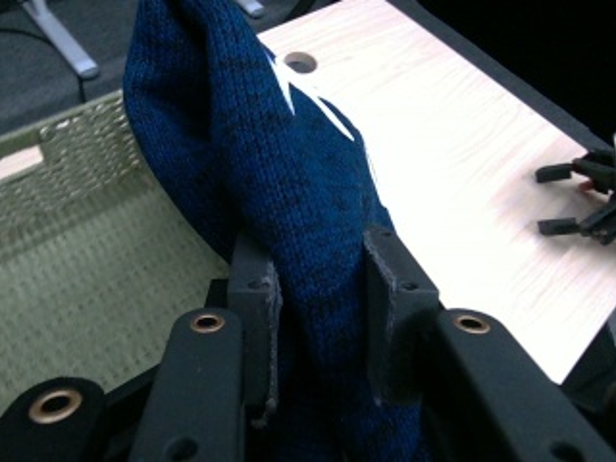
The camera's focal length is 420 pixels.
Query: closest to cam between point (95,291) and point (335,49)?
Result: point (95,291)
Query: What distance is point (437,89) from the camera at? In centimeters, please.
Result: 65.6
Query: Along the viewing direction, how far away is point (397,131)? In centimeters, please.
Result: 59.0
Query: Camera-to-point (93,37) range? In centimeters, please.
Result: 149.5
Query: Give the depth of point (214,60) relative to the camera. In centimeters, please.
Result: 9.1
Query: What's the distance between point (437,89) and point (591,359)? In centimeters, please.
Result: 43.1
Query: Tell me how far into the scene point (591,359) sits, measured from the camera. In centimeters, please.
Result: 57.4
